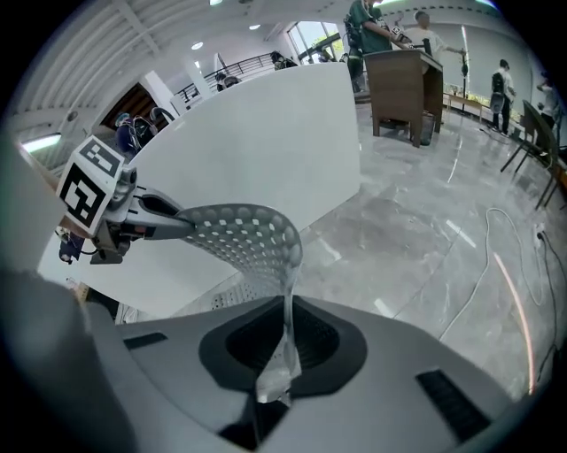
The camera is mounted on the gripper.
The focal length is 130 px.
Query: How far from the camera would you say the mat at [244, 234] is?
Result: ~7.6 inches
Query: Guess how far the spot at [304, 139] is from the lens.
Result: ~14.4 inches
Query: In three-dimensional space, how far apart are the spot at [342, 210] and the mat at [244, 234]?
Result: ~21.0 inches
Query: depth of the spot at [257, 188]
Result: ~15.9 inches
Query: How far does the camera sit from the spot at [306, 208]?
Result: ~21.5 inches
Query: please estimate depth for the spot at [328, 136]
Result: ~15.3 inches
